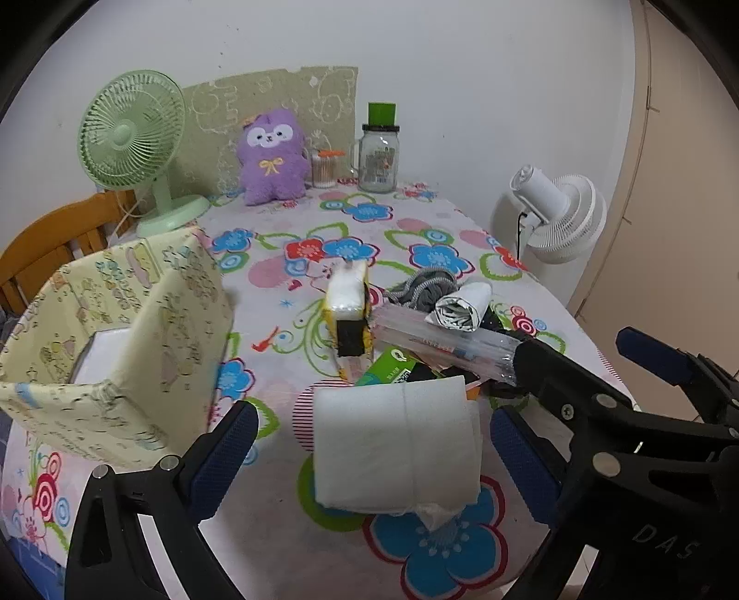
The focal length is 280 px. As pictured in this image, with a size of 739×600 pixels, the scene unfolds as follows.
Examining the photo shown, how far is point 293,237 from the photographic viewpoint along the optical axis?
1.206ft

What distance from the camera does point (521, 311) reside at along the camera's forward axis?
27.3 centimetres

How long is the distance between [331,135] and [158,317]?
0.596 meters

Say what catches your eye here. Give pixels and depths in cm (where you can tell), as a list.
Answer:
- glass jar [379, 157]
- white bag roll [462, 305]: 15.5 cm
- green fan [134, 139]
- purple plush [273, 157]: 43.7 cm
- cotton swab jar [324, 171]: 51.8 cm
- yellow tissue pack [347, 314]: 15.9 cm

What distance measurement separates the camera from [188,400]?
13.8 cm

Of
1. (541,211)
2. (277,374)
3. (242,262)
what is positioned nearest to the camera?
(277,374)

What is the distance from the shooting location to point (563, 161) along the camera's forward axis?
0.683 metres

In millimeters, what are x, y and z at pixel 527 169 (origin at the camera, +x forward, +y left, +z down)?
(569, -397, -392)

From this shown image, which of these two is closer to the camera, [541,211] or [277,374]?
[277,374]

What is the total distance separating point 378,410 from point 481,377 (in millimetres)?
79

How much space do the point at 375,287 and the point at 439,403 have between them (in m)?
0.168

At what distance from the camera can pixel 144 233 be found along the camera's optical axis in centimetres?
39.7

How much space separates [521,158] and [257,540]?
97.0 centimetres

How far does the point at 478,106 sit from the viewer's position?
1.770ft

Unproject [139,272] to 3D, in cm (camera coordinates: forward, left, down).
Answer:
(18.0, 19.9, -4.3)

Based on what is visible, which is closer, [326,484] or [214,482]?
[214,482]

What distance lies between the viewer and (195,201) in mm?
461

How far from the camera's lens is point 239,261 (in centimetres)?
32.2
